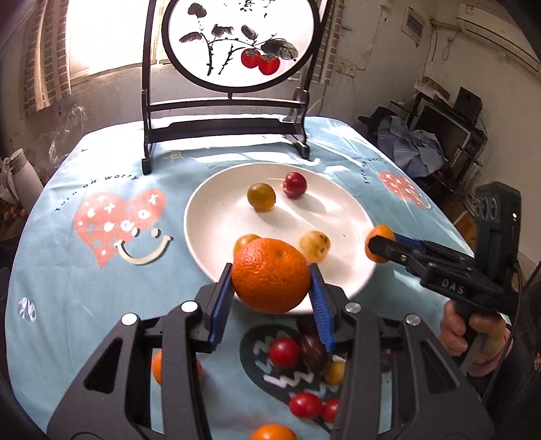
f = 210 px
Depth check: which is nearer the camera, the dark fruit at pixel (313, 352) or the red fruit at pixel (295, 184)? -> the dark fruit
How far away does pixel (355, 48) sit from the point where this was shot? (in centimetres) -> 86.9 centimetres
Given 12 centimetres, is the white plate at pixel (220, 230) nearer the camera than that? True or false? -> false
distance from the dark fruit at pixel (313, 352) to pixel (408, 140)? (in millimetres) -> 1241 millimetres
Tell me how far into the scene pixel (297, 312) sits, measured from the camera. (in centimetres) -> 17.2 centimetres
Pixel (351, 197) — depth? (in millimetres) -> 317 millimetres
